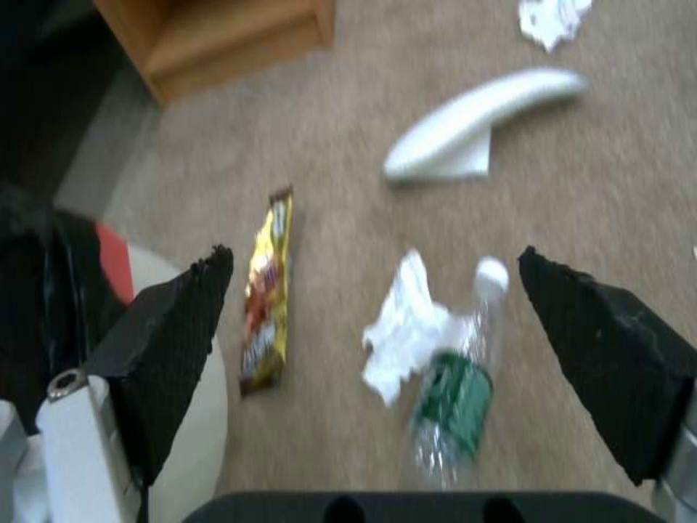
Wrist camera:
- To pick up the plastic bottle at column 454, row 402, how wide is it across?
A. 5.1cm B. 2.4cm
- A
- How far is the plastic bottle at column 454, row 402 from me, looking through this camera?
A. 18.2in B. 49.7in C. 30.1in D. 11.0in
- D
